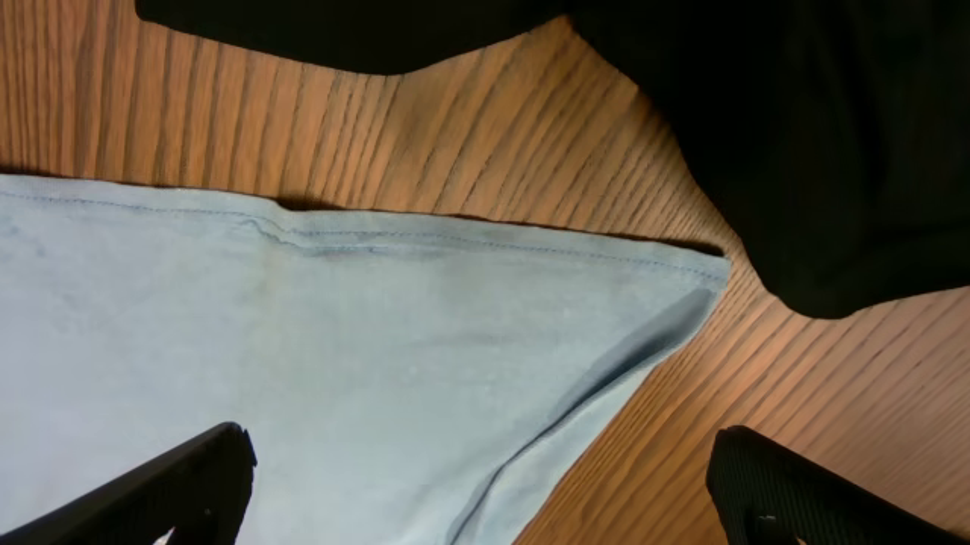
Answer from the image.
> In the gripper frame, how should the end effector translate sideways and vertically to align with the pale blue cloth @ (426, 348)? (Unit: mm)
left by 26 millimetres / down by 57 millimetres
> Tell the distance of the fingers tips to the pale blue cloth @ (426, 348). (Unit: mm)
around 137 millimetres
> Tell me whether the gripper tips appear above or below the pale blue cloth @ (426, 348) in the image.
below
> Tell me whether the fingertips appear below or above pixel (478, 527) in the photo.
above
